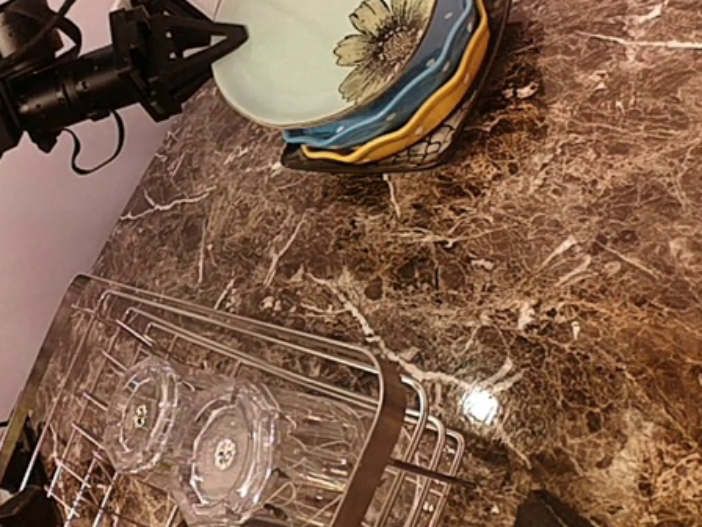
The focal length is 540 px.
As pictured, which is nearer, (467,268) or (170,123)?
(467,268)

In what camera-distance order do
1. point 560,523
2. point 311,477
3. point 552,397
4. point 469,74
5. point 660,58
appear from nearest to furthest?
point 560,523 < point 311,477 < point 552,397 < point 660,58 < point 469,74

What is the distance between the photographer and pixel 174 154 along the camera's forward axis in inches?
29.97

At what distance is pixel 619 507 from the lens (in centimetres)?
19.8

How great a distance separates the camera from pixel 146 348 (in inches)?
21.18

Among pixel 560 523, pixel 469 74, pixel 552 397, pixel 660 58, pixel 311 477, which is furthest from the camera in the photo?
pixel 469 74

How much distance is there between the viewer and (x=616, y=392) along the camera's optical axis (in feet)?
0.738

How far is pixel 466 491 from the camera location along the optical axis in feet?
0.821

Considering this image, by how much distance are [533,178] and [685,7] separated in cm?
16.2

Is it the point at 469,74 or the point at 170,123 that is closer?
the point at 469,74

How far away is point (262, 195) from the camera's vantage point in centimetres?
51.9

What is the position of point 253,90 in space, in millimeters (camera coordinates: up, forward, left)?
(133, 394, 74)

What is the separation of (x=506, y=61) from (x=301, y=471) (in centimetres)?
32.0

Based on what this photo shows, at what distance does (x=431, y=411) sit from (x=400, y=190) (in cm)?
16.8

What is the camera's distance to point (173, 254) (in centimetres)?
59.8

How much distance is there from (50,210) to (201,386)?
2.245ft

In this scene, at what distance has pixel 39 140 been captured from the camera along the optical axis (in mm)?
404

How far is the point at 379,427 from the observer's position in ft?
0.546

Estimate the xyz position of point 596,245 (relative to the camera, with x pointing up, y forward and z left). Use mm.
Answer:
(9, 266, -130)

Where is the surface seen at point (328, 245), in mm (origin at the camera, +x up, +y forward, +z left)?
(14, 414, 18)

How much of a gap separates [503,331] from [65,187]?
756 mm

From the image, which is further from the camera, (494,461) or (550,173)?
(550,173)

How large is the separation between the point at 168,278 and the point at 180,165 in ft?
0.704
